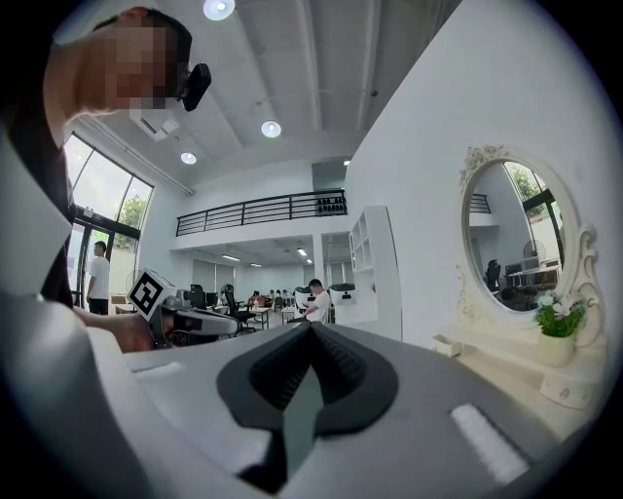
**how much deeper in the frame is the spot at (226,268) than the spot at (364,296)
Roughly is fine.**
Approx. 4.8 meters

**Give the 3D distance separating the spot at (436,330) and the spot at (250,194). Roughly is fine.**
Approx. 5.4 meters

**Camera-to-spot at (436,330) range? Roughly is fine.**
Approx. 0.7 meters

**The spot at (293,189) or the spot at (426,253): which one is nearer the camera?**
The spot at (426,253)

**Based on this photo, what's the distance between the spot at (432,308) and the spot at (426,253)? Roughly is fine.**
Approx. 0.4 meters

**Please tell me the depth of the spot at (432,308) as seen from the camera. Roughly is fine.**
Approx. 0.8 meters

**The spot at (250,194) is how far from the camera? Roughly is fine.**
Approx. 4.6 meters

